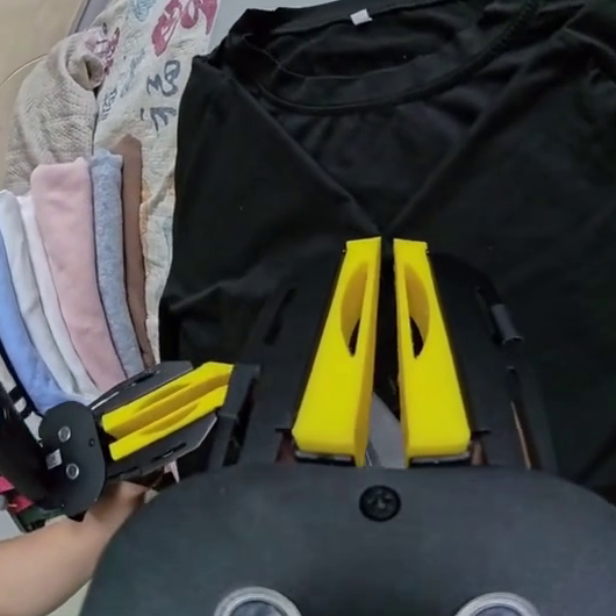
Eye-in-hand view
In this picture, how far from the camera is the surface at (158, 279)? -> roughly 562 mm
Quick one: depth of the surface at (272, 278)? -> roughly 326 mm
Compared to the surface at (532, 36), how much farther from the lens is the surface at (428, 1)? -> roughly 41 mm
How far from the surface at (428, 1) is the surface at (167, 214)? -> roughly 484 mm
